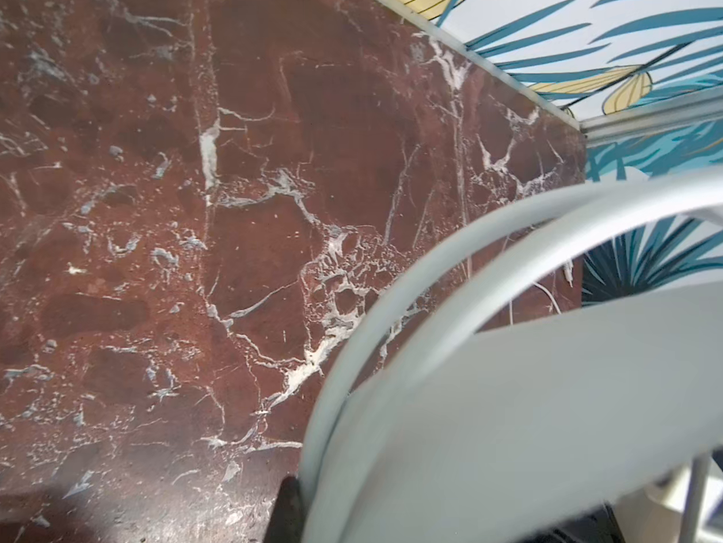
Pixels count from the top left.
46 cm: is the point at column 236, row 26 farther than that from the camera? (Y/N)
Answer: N
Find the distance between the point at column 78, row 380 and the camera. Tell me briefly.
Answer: 19.6 cm from the camera.
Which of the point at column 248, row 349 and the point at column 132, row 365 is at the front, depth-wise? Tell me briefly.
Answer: The point at column 132, row 365, it seems.
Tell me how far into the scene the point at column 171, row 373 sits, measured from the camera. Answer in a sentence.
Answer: I'd say 23.1 cm.
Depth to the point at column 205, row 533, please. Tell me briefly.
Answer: Looks like 24.8 cm.
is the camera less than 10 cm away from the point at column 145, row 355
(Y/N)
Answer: N
